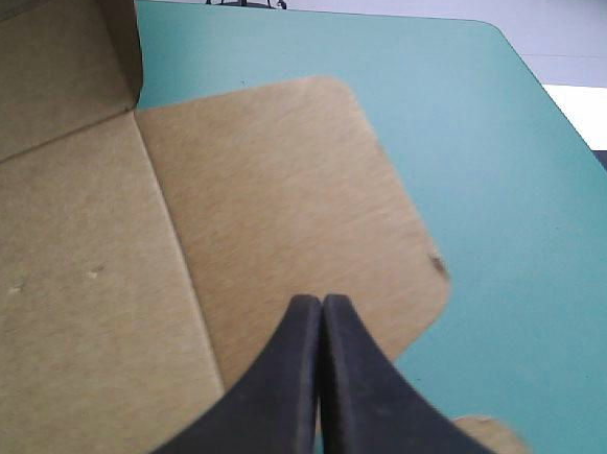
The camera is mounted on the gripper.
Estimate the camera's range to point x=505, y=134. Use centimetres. 50.6 centimetres
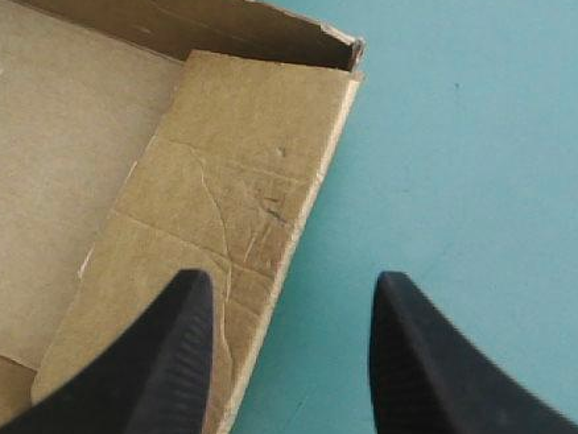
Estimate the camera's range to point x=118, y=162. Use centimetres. 35.3 centimetres
